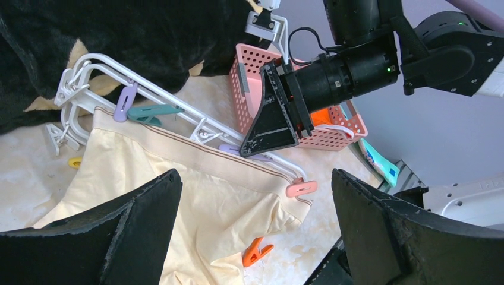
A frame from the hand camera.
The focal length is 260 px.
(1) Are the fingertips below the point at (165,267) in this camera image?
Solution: no
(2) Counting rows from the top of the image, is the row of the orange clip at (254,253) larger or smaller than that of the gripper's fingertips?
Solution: larger
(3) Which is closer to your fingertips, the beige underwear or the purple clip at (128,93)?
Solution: the beige underwear
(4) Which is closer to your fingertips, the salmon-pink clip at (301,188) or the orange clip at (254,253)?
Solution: the salmon-pink clip
